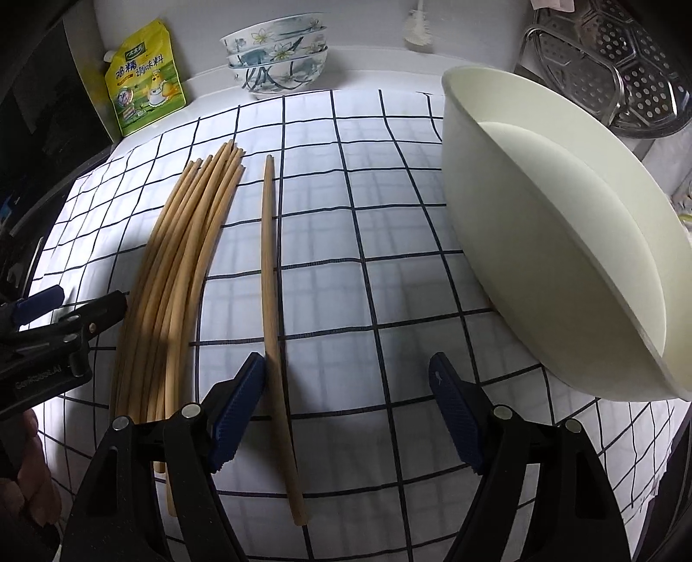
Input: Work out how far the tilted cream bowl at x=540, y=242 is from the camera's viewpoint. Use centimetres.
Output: 7
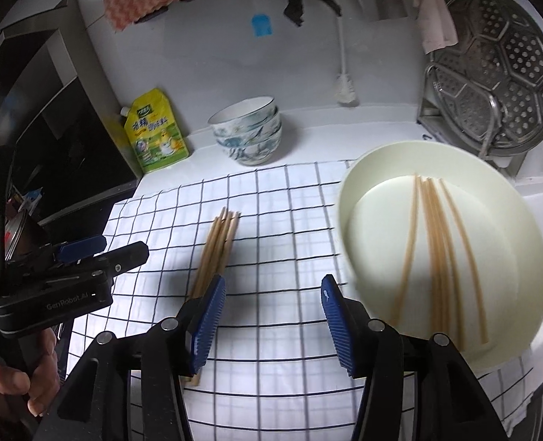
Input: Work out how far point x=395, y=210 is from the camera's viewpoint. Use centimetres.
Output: 26
